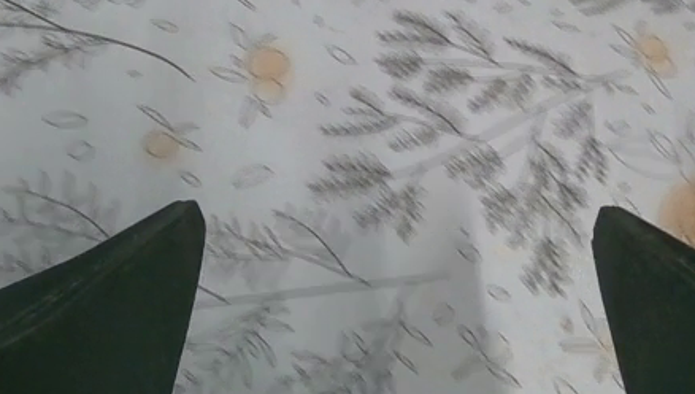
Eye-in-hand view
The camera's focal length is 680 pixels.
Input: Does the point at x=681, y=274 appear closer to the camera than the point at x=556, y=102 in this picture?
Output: Yep
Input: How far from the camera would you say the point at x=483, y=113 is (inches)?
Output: 8.7
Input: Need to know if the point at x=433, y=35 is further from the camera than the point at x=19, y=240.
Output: Yep
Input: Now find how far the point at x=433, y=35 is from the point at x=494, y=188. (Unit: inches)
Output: 2.3
